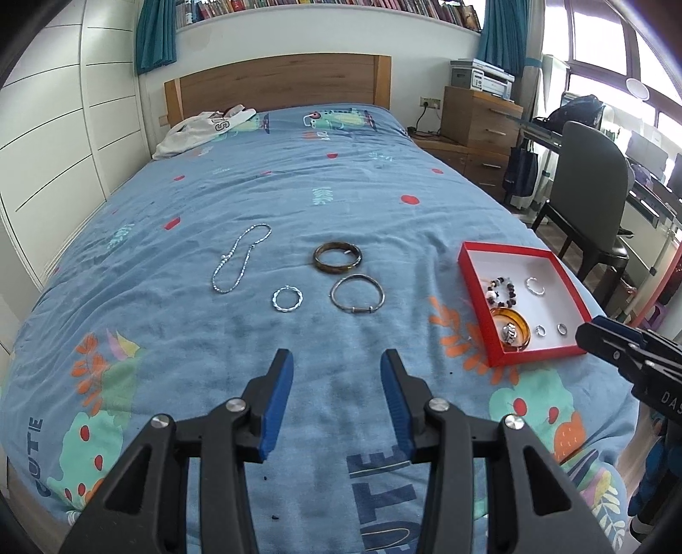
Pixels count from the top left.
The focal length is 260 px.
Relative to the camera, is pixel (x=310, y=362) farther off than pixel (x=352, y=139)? no
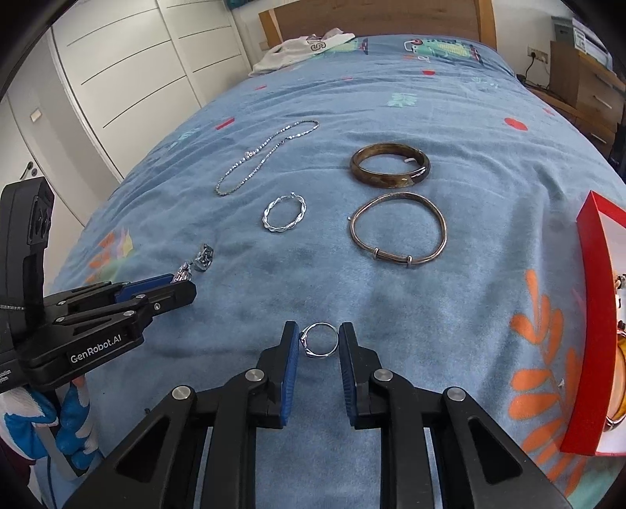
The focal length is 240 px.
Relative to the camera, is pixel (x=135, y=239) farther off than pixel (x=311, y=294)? yes
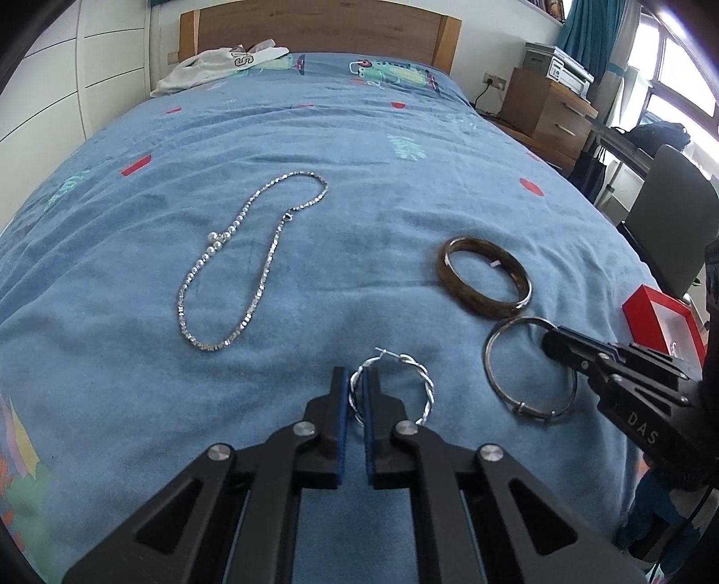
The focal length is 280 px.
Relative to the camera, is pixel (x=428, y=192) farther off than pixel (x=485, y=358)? yes
